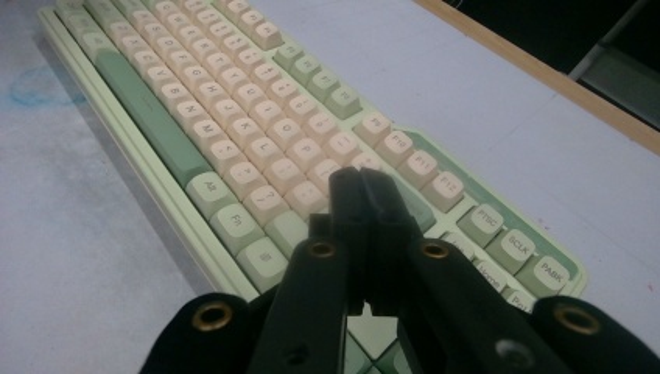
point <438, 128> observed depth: 27.8cm
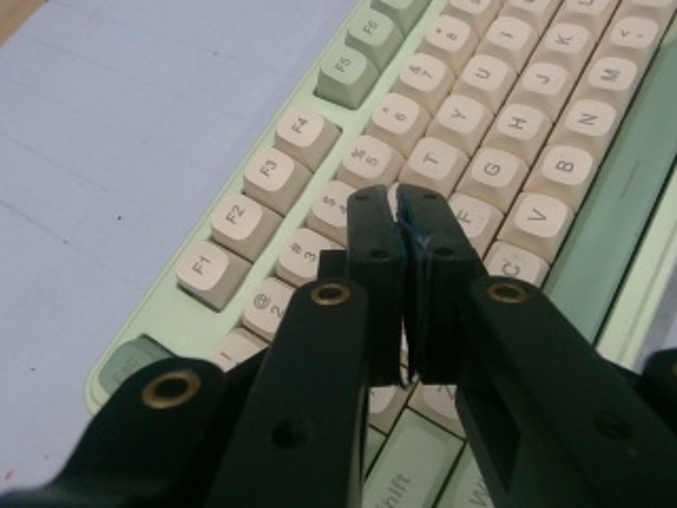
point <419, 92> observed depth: 15.5cm
